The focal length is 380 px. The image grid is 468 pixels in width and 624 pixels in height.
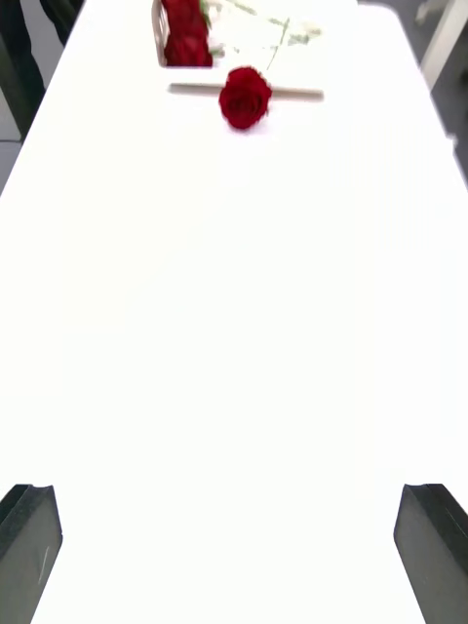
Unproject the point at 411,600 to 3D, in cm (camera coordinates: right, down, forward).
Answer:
(16.6, 26.5, 34.8)

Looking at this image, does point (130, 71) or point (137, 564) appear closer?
point (137, 564)

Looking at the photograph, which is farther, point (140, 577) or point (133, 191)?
point (133, 191)

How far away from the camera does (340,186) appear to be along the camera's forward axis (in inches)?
23.97

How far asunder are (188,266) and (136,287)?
75mm

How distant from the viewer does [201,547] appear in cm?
36.0

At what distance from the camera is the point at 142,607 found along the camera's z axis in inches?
13.19

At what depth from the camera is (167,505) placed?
1.233 feet

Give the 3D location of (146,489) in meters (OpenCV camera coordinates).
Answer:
(-0.085, 0.179, 0.382)

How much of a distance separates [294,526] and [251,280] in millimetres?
292

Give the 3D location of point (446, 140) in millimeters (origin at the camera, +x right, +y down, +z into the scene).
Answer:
(386, -310, 683)

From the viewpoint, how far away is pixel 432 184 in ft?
2.043

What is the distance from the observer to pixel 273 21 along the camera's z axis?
32.55 inches

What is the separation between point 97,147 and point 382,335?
0.532m

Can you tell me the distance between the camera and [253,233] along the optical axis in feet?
1.811

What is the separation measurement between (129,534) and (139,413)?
0.381ft

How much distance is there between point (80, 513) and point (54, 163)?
51.2 cm

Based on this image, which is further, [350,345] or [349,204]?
[349,204]

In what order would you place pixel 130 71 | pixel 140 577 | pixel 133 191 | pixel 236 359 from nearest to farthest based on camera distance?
pixel 140 577
pixel 236 359
pixel 133 191
pixel 130 71

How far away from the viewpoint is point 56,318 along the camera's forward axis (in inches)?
18.51

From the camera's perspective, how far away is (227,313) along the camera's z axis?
0.485m

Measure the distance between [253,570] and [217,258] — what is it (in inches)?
14.25

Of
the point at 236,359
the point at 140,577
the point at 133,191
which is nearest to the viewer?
the point at 140,577
